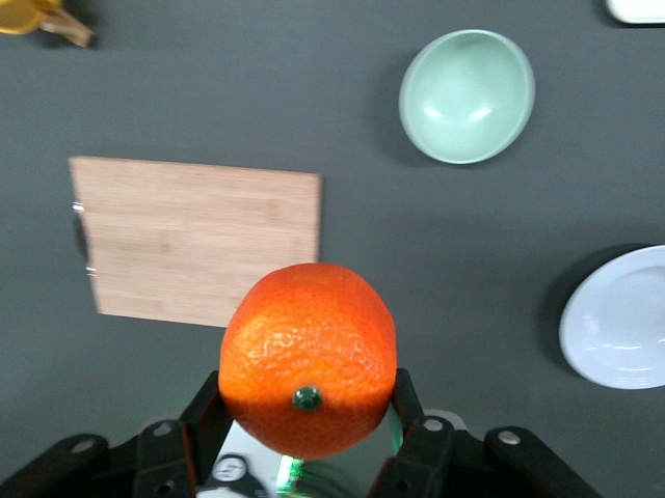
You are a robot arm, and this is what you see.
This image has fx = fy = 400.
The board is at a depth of 55.5 centimetres.
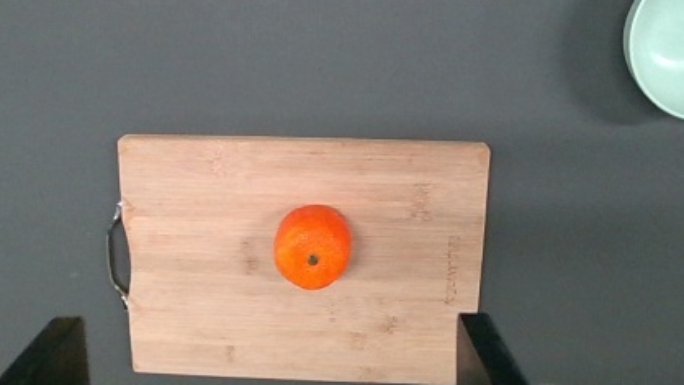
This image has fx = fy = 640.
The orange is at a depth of 52.3 centimetres.
